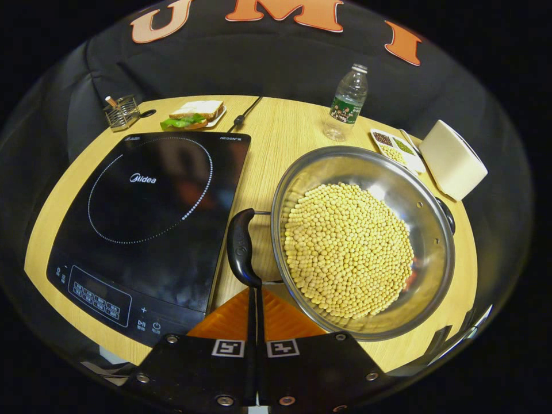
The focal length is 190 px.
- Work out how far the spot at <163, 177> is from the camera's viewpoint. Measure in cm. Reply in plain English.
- Roughly 19.7 cm.
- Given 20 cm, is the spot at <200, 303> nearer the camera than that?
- yes
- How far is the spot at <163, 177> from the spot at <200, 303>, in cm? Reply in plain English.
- They're about 17.2 cm apart.
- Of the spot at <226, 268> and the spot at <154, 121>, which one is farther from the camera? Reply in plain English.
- The spot at <154, 121>, I'd say.
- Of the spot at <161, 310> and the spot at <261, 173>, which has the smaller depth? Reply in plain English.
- Pretty sure it's the spot at <161, 310>.
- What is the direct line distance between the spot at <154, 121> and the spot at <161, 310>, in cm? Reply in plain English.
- Looks like 49.3 cm.
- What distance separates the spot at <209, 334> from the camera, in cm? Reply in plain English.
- I'd say 7.0 cm.
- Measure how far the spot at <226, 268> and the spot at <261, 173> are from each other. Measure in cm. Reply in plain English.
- Around 17.4 cm, point to point.
